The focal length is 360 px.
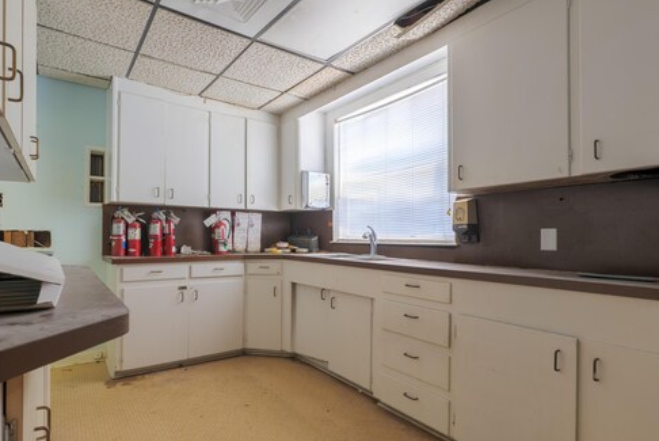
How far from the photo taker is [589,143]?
1.69 meters

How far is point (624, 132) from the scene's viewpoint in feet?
5.25

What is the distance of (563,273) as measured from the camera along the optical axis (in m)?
1.78

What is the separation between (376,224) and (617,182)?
158 centimetres

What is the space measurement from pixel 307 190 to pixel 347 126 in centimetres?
71

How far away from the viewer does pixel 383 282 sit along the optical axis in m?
2.24

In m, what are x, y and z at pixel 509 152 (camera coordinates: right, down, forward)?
(0.89, -0.34, 1.95)

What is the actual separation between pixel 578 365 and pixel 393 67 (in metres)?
2.09

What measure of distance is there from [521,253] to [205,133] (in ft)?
8.71

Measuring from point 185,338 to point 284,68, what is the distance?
228 centimetres

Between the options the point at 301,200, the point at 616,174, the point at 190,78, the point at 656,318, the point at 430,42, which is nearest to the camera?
the point at 656,318

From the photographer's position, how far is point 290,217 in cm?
394

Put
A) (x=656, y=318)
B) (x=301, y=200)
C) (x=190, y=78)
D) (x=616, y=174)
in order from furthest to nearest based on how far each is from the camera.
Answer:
(x=301, y=200)
(x=190, y=78)
(x=616, y=174)
(x=656, y=318)

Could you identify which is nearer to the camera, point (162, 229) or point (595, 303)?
point (595, 303)

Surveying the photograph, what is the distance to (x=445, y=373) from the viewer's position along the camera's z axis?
6.12ft

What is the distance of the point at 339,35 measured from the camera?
2364mm

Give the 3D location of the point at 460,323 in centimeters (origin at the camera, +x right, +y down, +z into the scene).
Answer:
(63, 51, 182)

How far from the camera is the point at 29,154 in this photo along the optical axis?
1288 millimetres

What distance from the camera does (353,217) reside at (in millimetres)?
3314

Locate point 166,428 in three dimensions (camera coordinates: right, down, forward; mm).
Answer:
(-908, 1150, 1844)

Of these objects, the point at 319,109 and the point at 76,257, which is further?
the point at 319,109

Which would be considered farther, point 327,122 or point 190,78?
point 327,122

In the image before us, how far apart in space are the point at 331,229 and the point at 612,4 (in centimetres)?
237
